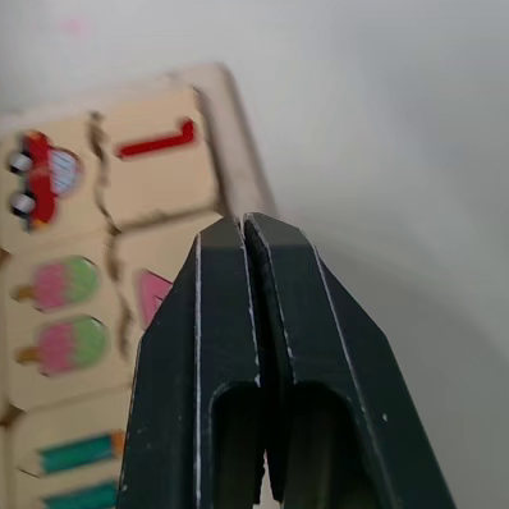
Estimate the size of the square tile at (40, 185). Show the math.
Real size ≈ 2.5 cm
Opposite edges: (0, 193), (97, 174)
Apparent size = √((97 - 0)² + (193 - 174)²) = 99 px
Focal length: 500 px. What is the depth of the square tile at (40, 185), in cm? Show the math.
Depth = focal length · real size / apparent size = 500 · 2.5 / 99 = 12.6 cm
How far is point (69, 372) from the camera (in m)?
0.107
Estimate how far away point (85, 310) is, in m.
0.112
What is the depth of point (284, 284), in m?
0.071
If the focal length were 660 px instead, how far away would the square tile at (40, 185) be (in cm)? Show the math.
Depth = focal length · real size / apparent size = 660 · 2.5 / 99 = 16.7 cm
